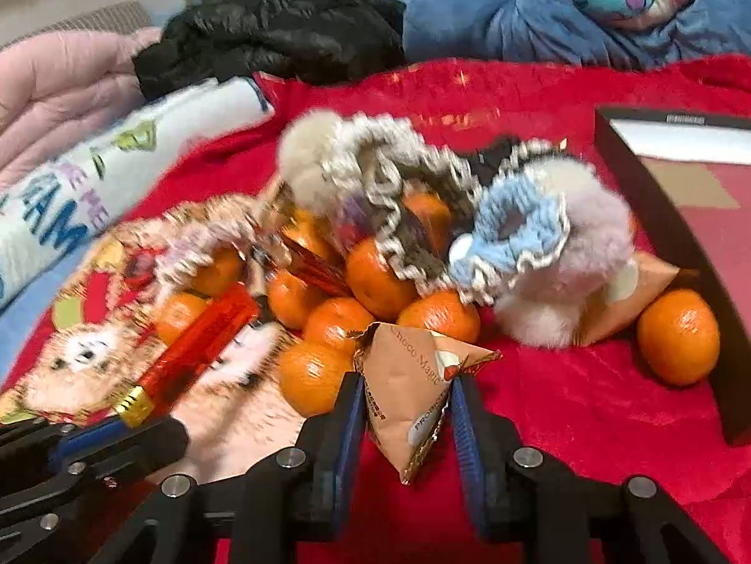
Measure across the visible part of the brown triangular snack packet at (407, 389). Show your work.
Physical span ≈ 3.2 cm
Edges: (357, 354), (442, 413)
Span in the image = sqrt((442 - 357)^2 + (413 - 354)^2) = 103 px
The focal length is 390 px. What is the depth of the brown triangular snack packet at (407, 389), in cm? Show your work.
Depth = focal length * physical span / span in the image = 390 * 3.2 / 103 = 12.1 cm
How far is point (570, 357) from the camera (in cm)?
15.9
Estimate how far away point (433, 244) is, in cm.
18.3
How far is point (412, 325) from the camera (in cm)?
16.9
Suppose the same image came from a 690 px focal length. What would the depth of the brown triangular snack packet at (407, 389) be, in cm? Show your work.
Depth = focal length * physical span / span in the image = 690 * 3.2 / 103 = 21.4 cm
